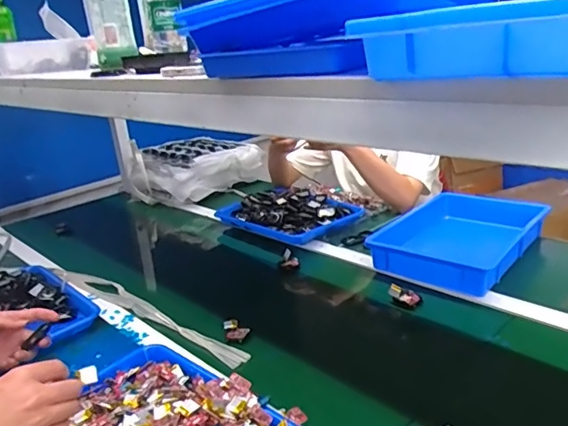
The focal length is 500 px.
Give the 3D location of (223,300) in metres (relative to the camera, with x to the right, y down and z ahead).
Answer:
(-0.232, 0.338, 1.925)

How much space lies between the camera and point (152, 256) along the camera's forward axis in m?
1.615

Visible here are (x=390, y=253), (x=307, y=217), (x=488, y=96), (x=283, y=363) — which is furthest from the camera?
(x=307, y=217)

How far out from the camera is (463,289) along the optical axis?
842 millimetres

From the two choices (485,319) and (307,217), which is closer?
(485,319)

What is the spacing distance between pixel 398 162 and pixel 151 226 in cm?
74.7

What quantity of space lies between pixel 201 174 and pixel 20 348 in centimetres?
76.7

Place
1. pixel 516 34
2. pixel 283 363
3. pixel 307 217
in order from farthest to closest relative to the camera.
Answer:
pixel 307 217 → pixel 283 363 → pixel 516 34

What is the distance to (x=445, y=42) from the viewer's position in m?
0.315

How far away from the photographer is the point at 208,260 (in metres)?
1.763

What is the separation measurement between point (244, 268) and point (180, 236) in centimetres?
43.8

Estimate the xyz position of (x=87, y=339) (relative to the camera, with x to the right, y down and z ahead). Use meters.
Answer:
(-0.329, 0.211, 0.837)

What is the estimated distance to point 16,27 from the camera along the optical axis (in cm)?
133.4

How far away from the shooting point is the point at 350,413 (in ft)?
2.569

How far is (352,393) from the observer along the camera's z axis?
0.803 metres

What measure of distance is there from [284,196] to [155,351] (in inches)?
23.49

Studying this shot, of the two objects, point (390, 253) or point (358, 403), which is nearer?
point (358, 403)

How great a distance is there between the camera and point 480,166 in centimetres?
252.1

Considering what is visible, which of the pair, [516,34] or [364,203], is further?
[364,203]

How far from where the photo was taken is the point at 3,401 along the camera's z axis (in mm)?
460

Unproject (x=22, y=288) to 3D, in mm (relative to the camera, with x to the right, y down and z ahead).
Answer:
(-496, 144, 951)

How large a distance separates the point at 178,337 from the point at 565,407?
93.0 centimetres

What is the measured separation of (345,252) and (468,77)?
0.724 m
